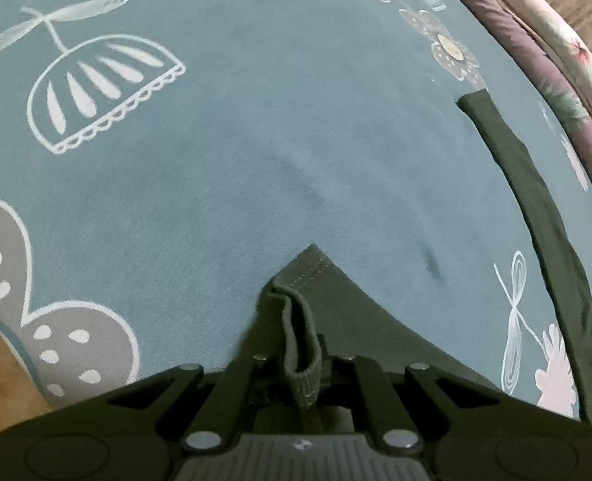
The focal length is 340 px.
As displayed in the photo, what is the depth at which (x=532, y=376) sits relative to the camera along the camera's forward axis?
238mm

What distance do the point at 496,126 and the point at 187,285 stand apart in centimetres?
39.1

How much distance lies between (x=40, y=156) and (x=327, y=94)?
0.19 m

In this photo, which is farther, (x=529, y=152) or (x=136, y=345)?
(x=529, y=152)

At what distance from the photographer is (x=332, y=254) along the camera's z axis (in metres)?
0.18

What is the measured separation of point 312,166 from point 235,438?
166mm

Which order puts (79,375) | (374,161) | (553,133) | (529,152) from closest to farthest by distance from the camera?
(79,375) < (374,161) < (529,152) < (553,133)

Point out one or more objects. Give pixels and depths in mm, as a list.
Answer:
- blue printed bed sheet (215, 161): 175 mm
- trousers (543, 229): 327 mm

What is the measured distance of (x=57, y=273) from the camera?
12.3cm

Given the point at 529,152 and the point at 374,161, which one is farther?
the point at 529,152

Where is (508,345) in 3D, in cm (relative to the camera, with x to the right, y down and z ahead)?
(17.9, 8.5, 23.1)

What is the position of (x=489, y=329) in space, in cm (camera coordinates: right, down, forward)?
(15.1, 6.7, 22.4)

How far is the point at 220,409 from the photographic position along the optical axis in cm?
7.0

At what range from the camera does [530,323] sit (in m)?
0.26

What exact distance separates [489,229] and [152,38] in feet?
1.02

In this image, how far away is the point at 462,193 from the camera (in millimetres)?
262

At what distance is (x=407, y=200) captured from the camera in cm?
22.6

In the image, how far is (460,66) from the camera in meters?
0.39
